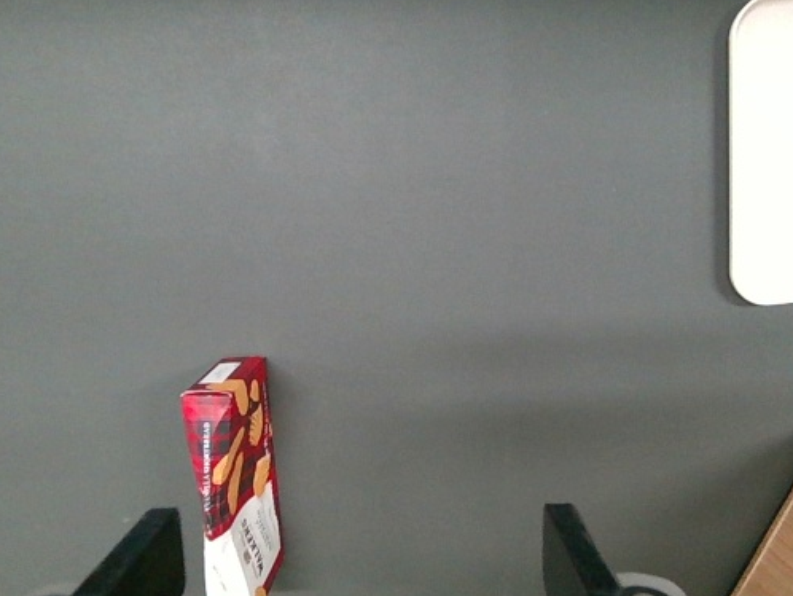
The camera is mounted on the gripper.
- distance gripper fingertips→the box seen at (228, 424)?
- 35 centimetres
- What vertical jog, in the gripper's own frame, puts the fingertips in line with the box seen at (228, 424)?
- down: 9 centimetres
